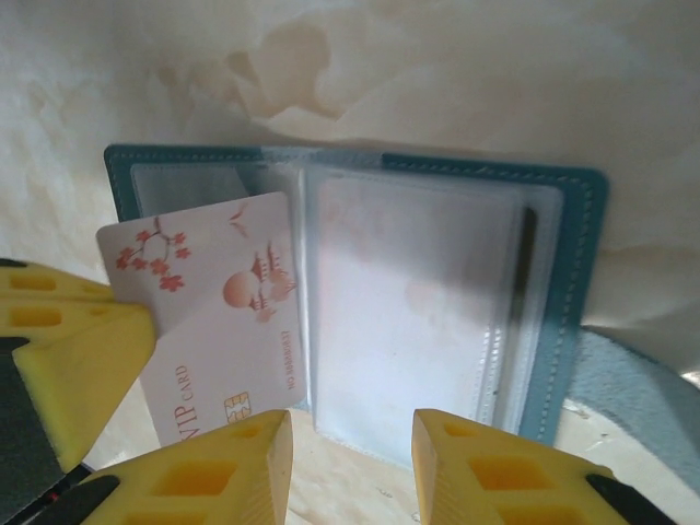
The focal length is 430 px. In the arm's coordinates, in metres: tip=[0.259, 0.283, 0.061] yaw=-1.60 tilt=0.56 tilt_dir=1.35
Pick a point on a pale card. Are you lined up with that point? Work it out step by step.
Pale card: pixel (213, 317)
Spot straight below the gripper: (426, 344)
Offset right in the picture ~ -0.057 m
Offset up in the picture ~ 0.006 m
Picture right, in the arm's axes = (cos(yaw), sin(yaw)) = (cos(-1.60), sin(-1.60)) = (-0.029, -1.000)
Picture up, in the arm's axes = (-sin(yaw), cos(yaw)) = (1.000, -0.029)
Move = offset right * picture right + offset up * picture up = -0.057 * (-0.029, -1.000) + 0.006 * (1.000, -0.029) = (0.008, 0.057) m
New position = tip + move = (0.259, 0.283) + (0.008, 0.057) = (0.267, 0.340) m
Distance to move = sqrt(0.008**2 + 0.057**2) = 0.058 m
Lined up (within 0.02 m)? 0.058 >= 0.02, so no
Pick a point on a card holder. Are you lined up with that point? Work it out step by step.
Card holder: pixel (563, 295)
Spot straight below the gripper: (426, 344)
Offset right in the picture ~ 0.033 m
Offset up in the picture ~ 0.021 m
Picture right, in the arm's axes = (cos(yaw), sin(yaw)) = (cos(-1.60), sin(-1.60)) = (-0.029, -1.000)
Picture up, in the arm's axes = (-sin(yaw), cos(yaw)) = (1.000, -0.029)
Move = offset right * picture right + offset up * picture up = 0.033 * (-0.029, -1.000) + 0.021 * (1.000, -0.029) = (0.020, -0.034) m
New position = tip + move = (0.259, 0.283) + (0.020, -0.034) = (0.279, 0.249) m
Distance to move = sqrt(0.020**2 + (-0.034)**2) = 0.039 m
Lined up (within 0.02 m)? 0.039 >= 0.02, so no
